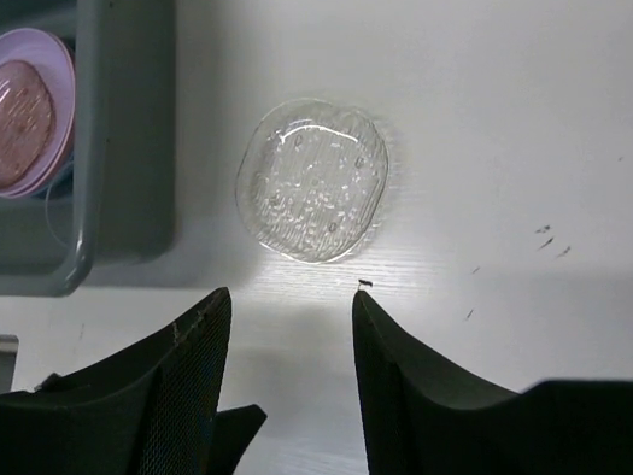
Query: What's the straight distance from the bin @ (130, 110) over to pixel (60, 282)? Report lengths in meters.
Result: 0.165 meters
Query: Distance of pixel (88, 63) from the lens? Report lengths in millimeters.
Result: 364 millimeters
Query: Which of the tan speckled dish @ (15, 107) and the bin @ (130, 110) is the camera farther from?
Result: The tan speckled dish
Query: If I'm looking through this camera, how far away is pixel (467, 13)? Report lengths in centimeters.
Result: 39.9 centimeters
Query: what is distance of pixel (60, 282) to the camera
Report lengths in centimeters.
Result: 36.2 centimeters
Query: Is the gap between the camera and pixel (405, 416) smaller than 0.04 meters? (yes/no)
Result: No
